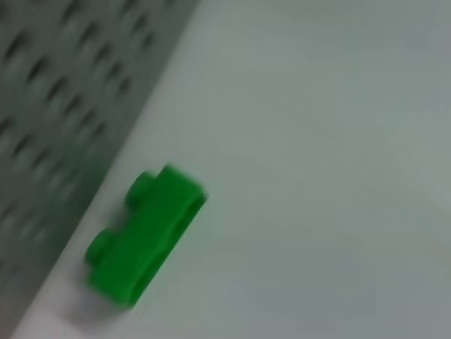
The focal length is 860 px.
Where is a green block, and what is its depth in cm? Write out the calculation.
Location: (125, 257)
Edges: (101, 291), (182, 173)
Span in pixels = √((182 - 101)² + (291 - 173)²) = 143 px
Physical span ≈ 3.1 cm
Distance = focal length · physical span / span in pixels = 860 · 3.1 / 143 = 18.6 cm
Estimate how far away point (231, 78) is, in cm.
20.5
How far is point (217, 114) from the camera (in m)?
0.204
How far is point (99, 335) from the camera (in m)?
0.195
